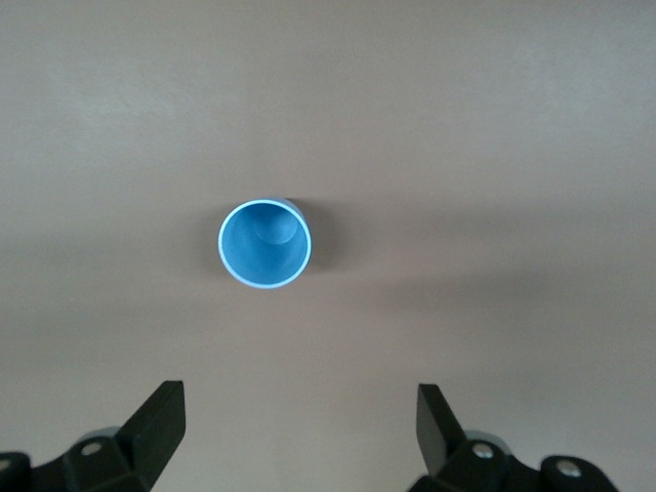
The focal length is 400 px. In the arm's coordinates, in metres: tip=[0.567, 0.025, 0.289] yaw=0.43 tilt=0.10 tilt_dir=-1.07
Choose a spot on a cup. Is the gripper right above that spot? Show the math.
Cup: pixel (264, 244)
Going straight down, the gripper lands at: (316, 245)
Error right in the picture ≈ -0.057 m
Error up in the picture ≈ 0.003 m
Picture right, in the arm's axes = (cos(yaw), sin(yaw)) = (cos(0.43), sin(0.43)) = (0.909, 0.417)
Picture up, in the arm's axes = (-sin(yaw), cos(yaw)) = (-0.417, 0.909)
Move = error right × picture right + error up × picture up = -0.057 × (0.909, 0.417) + 0.003 × (-0.417, 0.909) = (-0.053, -0.021) m
Goal = tip + move = (0.567, 0.025) + (-0.053, -0.021) = (0.514, 0.004) m
Distance to move = √((-0.053)² + (-0.021)²) = 0.057 m
Lined up (within 0.02 m)? 0.057 ≥ 0.02, so no
